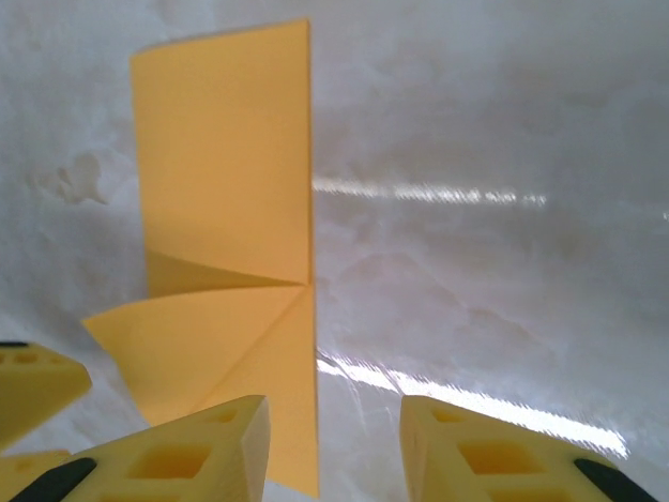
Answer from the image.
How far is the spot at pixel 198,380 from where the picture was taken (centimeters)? 20.0 centimeters.
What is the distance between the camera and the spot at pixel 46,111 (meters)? 0.230 meters.
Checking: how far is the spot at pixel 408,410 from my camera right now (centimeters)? 8.4 centimeters.
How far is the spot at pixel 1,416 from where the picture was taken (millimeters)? 188 millimeters.
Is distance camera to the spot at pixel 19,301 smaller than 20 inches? Yep.
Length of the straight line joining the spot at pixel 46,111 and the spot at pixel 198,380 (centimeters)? 17.0 centimeters.
